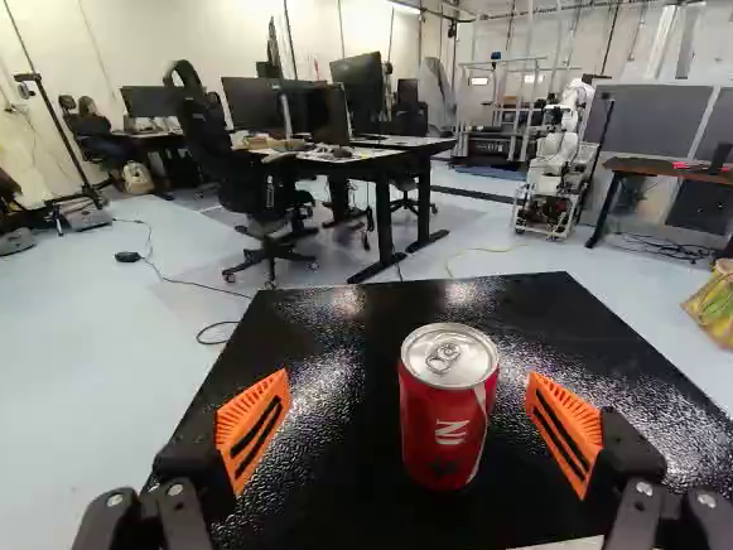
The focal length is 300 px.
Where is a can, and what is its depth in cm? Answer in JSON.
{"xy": [449, 360], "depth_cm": 16.7}
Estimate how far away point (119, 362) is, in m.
1.45
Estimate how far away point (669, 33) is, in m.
2.16
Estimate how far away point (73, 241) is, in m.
2.82
